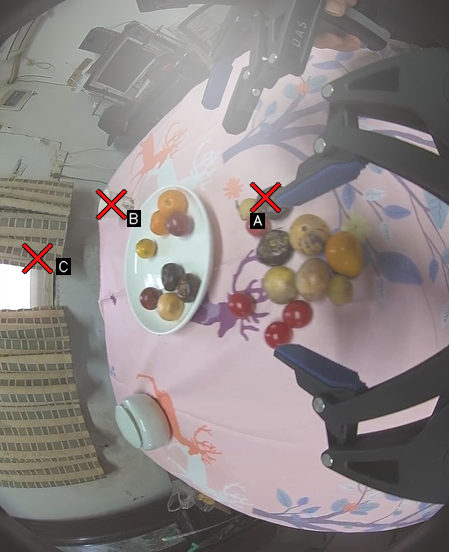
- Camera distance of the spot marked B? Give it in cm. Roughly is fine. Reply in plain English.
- The range from the camera to the spot marked B is 42 cm.
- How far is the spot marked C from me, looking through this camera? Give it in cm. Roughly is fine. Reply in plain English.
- In this image, the depth of the spot marked C is roughly 67 cm.
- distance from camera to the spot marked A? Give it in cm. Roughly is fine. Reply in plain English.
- Looking through the camera, the spot marked A is about 22 cm away.
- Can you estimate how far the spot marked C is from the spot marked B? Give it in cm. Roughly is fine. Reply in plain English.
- The spot marked C lies at a distance from the spot marked B of about 61 cm.
